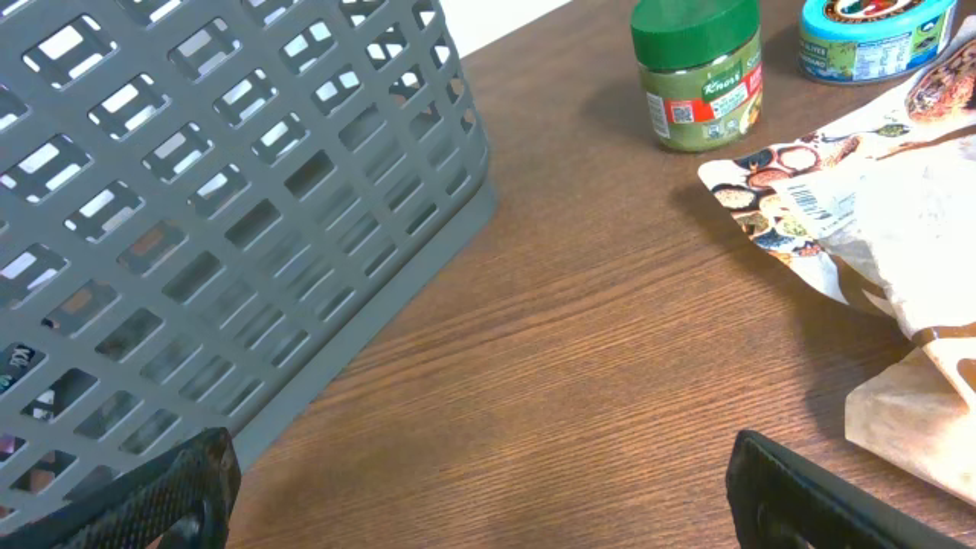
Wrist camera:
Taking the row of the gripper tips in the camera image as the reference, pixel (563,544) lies below it.
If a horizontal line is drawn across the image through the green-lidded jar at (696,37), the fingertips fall below it.
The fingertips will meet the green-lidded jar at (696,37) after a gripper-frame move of 109 mm right, 77 mm up and 213 mm forward.
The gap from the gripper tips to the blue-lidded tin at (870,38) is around 325 mm.
